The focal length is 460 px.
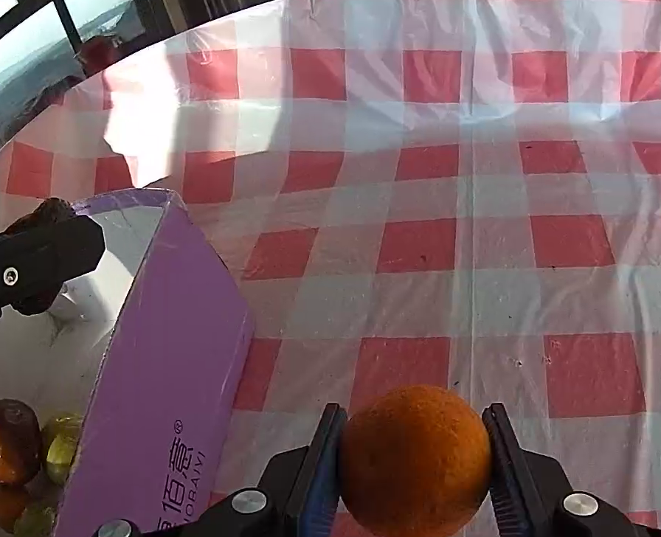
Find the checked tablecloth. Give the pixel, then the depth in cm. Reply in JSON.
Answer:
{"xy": [596, 258], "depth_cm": 28.0}

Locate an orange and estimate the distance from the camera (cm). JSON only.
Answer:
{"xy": [414, 462], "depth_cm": 8.8}

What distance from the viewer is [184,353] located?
23.1 centimetres

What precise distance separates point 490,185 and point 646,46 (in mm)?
229

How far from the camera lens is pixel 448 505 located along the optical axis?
8.5 cm

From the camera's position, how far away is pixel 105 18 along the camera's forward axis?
1.764m

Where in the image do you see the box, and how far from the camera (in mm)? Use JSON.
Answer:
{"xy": [153, 406], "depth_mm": 197}

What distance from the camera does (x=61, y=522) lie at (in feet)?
0.419

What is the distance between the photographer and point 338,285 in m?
0.333

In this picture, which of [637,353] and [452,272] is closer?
[637,353]

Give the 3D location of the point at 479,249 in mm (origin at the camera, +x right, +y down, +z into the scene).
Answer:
(107, -14, 317)

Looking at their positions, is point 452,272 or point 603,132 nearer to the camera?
point 452,272

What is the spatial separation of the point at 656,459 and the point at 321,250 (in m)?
0.281

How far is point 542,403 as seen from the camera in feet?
0.738

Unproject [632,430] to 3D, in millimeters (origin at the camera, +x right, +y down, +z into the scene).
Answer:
(161, 87, 195)

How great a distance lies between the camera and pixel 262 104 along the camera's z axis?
44.9cm

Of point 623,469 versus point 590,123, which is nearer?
point 623,469

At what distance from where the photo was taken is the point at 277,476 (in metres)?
0.087

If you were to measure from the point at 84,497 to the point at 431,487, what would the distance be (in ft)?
0.452

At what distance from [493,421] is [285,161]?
0.395m
